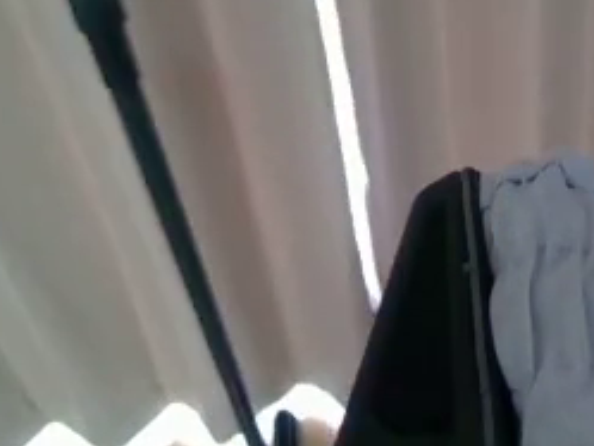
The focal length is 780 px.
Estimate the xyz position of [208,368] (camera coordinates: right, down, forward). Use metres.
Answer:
(-0.115, 0.198, 1.093)

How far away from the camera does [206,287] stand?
72.2cm

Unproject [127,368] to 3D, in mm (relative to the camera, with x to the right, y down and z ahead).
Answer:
(-227, 200, 1124)

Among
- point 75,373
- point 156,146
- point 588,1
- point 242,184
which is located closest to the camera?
point 156,146

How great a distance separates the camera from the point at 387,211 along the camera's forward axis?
0.906 meters

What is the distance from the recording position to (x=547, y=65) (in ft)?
2.566

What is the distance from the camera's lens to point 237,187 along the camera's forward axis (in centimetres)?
92.2

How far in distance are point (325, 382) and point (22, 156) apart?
533 mm

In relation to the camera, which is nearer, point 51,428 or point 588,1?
point 588,1

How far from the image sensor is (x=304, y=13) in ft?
2.392

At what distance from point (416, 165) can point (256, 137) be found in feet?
0.587

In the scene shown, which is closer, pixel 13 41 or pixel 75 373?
pixel 13 41

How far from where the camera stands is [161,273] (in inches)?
37.92

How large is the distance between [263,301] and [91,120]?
35.3cm

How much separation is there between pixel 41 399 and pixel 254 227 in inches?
17.06

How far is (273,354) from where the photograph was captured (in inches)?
44.29

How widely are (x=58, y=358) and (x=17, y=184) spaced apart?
29.5 cm

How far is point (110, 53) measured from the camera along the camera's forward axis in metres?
0.542

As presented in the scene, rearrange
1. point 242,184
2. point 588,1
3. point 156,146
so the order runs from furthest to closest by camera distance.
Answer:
point 242,184
point 588,1
point 156,146

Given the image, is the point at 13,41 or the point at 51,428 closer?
the point at 13,41

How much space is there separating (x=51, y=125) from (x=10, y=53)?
0.283 feet

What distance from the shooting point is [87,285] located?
998 millimetres

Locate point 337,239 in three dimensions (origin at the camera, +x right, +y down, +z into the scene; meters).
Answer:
(0.051, 0.019, 0.936)
